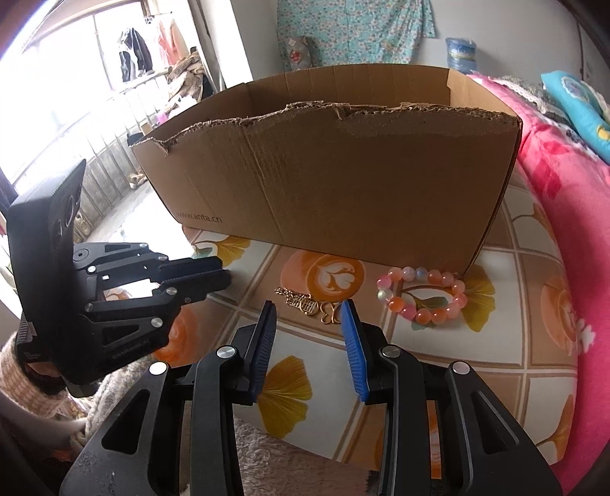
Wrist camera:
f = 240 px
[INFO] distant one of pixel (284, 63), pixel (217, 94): pixel (284, 63)
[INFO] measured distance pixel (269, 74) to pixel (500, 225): 80.9 in
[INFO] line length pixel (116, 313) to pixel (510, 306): 9.9 in
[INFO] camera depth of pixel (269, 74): 59.9 in
